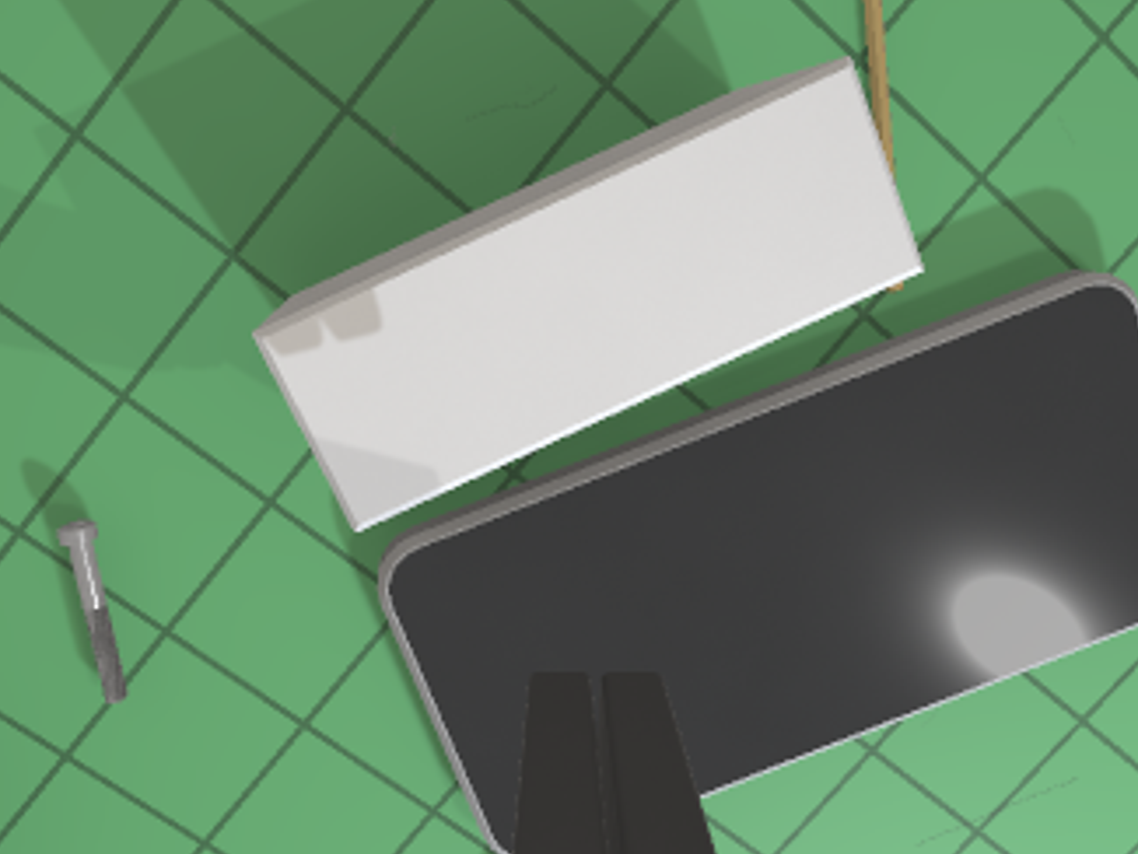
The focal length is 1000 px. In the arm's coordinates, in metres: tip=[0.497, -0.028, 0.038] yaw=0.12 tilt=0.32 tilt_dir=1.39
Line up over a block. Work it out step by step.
Block: at (590, 292)
Spot straight below the gripper: (526, 538)
Error right in the image ~ 0.004 m
Error up in the image ~ 0.046 m
Image right, in the arm's axes = (cos(yaw), sin(yaw)) = (cos(0.12), sin(0.12)) = (0.993, 0.120)
Image up, in the arm's axes = (-sin(yaw), cos(yaw)) = (-0.120, 0.993)
Move = error right * image right + error up * image up = 0.004 * (0.993, 0.120) + 0.046 * (-0.120, 0.993) = (-0.002, 0.046) m
Target = tip + move = (0.497, -0.028) + (-0.002, 0.046) = (0.495, 0.018) m
Distance to move = sqrt((-0.002)**2 + 0.046**2) = 0.046 m
Lined up before moving (within 0.02 m)? 0.046 >= 0.02, so no
